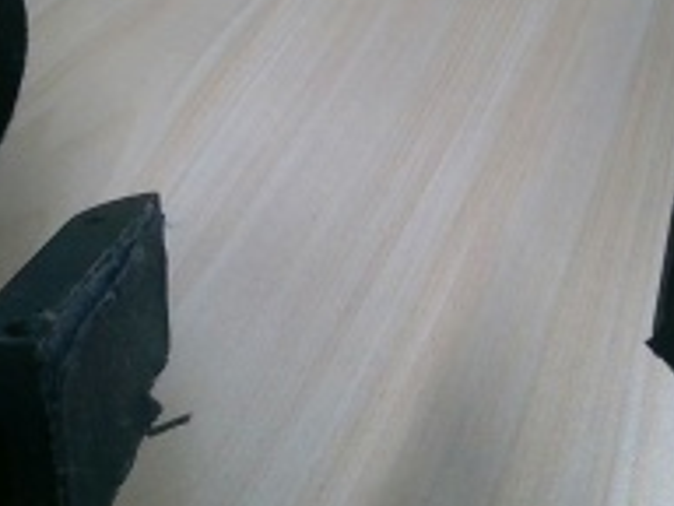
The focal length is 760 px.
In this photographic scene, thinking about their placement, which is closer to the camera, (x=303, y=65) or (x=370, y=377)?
(x=370, y=377)

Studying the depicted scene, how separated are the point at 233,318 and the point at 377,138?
0.067 metres

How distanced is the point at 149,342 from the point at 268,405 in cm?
8.1

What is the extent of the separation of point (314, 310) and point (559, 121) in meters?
0.093

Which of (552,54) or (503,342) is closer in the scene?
(503,342)

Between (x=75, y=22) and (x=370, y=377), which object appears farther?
(x=75, y=22)

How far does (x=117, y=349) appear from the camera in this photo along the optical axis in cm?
8.4

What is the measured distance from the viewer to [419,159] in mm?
211

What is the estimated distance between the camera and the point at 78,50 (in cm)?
23.8

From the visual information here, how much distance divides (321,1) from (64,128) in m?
0.093

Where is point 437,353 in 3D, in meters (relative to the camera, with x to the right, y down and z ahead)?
(0.023, 0.023, 0.179)

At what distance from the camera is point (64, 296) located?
0.244 feet

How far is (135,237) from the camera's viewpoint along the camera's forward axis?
3.56 inches

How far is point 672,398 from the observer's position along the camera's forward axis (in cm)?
17.1

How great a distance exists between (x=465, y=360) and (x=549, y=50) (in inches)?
4.37

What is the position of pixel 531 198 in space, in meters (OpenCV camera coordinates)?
(0.052, -0.015, 0.203)

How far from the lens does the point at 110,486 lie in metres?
0.083

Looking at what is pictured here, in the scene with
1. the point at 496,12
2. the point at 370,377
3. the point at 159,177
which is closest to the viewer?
the point at 370,377

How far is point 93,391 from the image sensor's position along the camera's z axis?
0.078 metres

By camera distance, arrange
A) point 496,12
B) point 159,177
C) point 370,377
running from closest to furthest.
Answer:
point 370,377, point 159,177, point 496,12

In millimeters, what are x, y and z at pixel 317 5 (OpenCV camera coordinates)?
(-6, -82, 249)

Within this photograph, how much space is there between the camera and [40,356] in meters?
0.068

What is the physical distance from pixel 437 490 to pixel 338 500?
0.81 inches
